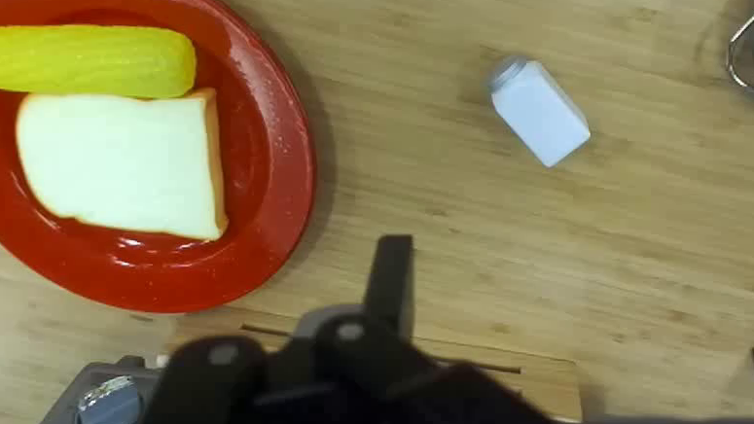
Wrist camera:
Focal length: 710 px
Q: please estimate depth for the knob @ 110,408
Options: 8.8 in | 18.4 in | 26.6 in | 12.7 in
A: 18.4 in
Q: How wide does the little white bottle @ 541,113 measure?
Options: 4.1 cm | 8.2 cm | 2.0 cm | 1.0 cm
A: 4.1 cm
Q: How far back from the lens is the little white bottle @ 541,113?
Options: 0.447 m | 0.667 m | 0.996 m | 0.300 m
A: 0.447 m
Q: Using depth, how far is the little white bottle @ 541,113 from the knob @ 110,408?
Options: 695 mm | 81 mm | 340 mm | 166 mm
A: 340 mm
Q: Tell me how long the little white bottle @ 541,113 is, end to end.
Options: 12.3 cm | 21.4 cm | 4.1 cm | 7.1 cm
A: 7.1 cm
